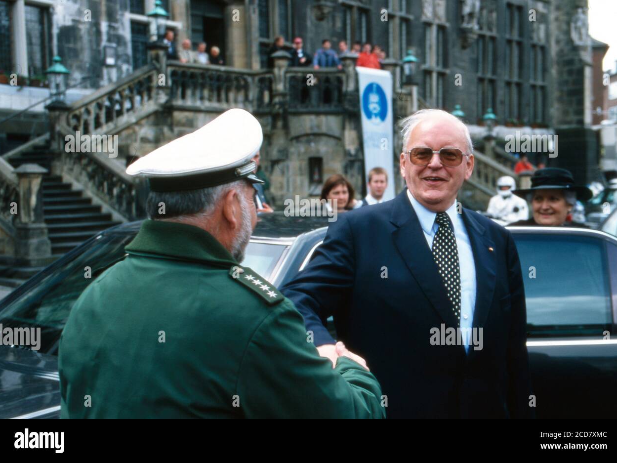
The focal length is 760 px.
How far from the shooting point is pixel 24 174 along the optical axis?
12.5m

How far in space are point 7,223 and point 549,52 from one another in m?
30.1

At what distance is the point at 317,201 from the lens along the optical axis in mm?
9422

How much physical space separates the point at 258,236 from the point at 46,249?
934 centimetres

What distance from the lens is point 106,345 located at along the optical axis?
1772mm

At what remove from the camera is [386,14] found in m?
25.0

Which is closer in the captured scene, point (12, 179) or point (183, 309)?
point (183, 309)

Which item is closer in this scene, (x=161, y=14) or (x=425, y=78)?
(x=161, y=14)

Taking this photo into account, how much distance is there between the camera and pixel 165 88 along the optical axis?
678 inches

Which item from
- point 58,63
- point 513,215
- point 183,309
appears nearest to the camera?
point 183,309

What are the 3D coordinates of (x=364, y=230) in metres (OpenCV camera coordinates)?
(0.22, -0.01, 2.99)

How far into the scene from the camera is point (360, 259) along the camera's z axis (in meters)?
2.92

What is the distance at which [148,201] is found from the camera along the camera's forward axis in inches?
75.9

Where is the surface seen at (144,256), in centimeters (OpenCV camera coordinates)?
(-40, 6, 185)

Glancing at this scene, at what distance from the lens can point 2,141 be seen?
55.7ft

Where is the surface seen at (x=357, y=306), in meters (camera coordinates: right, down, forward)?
(0.19, 0.28, 2.87)

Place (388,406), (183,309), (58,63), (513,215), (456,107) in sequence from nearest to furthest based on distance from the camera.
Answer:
(183,309) < (388,406) < (513,215) < (58,63) < (456,107)

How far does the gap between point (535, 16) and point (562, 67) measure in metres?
3.66

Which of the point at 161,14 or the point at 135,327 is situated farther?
the point at 161,14

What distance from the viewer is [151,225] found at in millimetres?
1872

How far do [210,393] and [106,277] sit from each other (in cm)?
42

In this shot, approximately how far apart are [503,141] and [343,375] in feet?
100

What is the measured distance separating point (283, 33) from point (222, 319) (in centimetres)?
2268
